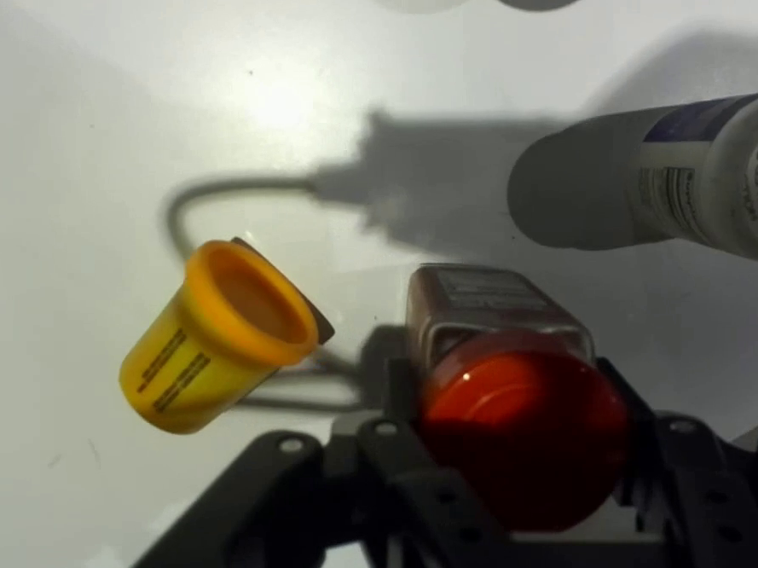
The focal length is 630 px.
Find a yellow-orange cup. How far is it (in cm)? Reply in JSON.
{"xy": [231, 331], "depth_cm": 18.9}
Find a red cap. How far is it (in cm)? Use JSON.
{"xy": [523, 425], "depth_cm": 13.2}
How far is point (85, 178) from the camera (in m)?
0.228
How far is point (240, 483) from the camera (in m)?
0.106
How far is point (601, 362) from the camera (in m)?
0.160
